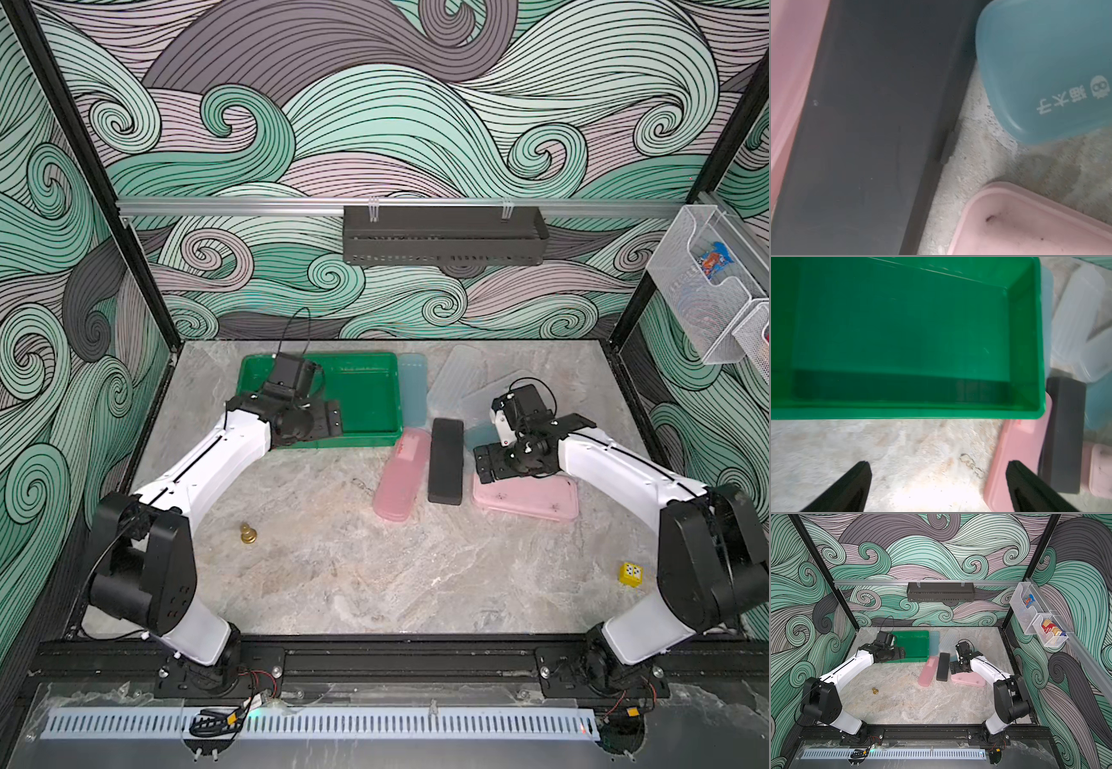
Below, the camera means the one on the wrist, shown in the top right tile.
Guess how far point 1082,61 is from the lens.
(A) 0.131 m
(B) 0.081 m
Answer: (A) 0.131 m
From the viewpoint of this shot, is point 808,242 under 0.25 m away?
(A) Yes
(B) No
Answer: (A) Yes
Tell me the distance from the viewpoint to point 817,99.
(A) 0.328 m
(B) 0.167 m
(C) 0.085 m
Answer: (B) 0.167 m
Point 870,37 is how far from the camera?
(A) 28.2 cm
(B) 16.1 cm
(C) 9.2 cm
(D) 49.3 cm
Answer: (B) 16.1 cm
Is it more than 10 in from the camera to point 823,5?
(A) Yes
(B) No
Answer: (B) No
